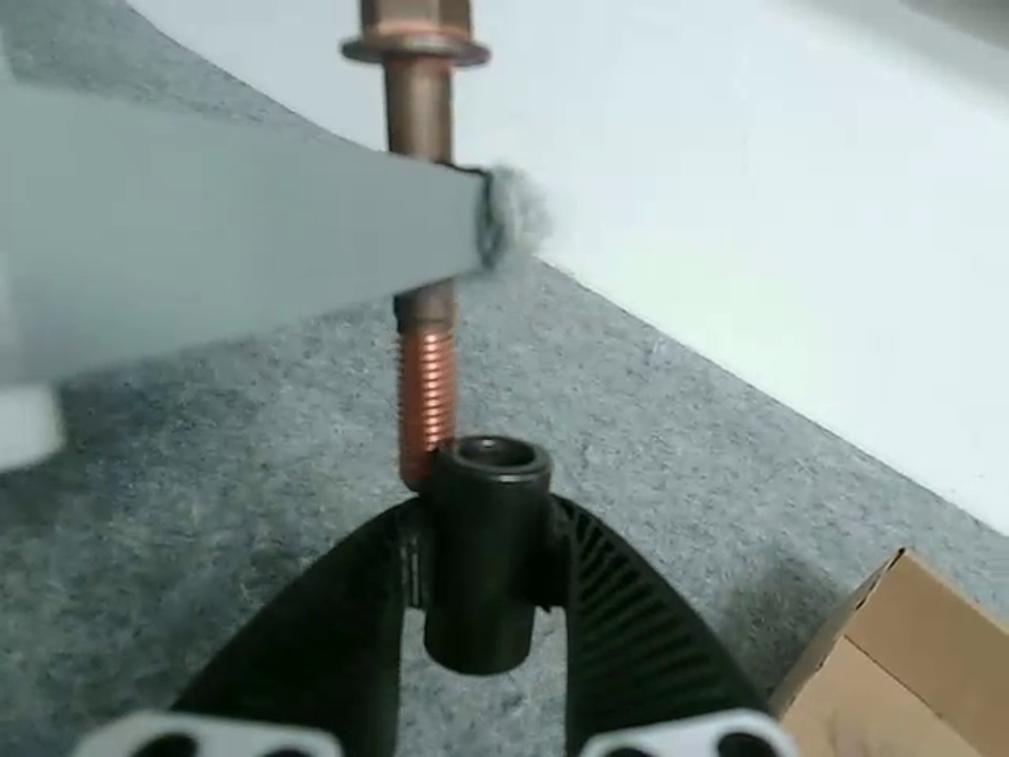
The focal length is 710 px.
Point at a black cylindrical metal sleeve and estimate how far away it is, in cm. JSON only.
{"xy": [489, 492], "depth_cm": 11.0}
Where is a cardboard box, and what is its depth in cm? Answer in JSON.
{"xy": [902, 677], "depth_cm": 29.1}
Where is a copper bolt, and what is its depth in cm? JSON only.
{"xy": [418, 38], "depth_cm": 9.8}
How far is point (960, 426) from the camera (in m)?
0.412
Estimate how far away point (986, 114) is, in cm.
35.4
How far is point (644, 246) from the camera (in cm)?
45.6
